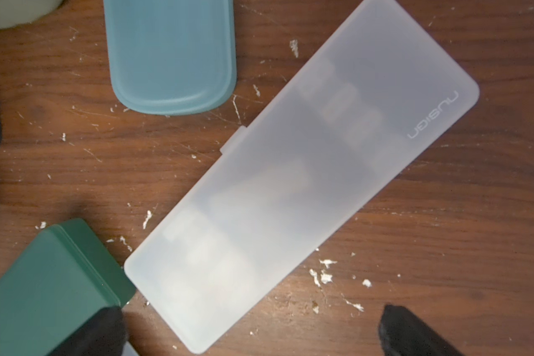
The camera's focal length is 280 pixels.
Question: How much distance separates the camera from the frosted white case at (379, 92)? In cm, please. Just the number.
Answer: 13.8

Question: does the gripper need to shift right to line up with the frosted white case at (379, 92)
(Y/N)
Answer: Y

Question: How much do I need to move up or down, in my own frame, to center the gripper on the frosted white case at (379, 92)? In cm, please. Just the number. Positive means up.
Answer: +5.5

